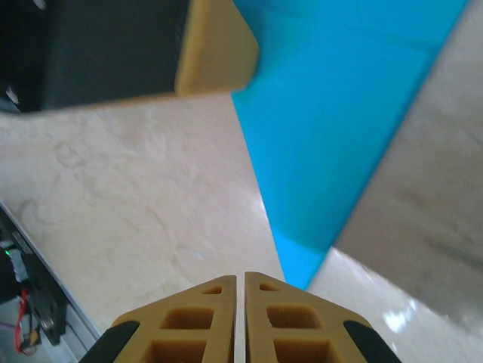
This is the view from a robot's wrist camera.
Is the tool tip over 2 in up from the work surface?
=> No
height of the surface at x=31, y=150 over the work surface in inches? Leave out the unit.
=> 0
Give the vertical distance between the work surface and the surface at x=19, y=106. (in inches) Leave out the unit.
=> 3
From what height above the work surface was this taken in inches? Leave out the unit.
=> 4
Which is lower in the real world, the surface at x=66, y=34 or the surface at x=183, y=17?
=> surface at x=183, y=17
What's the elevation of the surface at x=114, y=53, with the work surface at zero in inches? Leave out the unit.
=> 2
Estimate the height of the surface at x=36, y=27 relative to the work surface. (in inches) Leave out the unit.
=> 3
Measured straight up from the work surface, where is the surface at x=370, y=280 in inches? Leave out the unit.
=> 0
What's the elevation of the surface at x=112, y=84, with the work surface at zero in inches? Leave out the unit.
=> 2
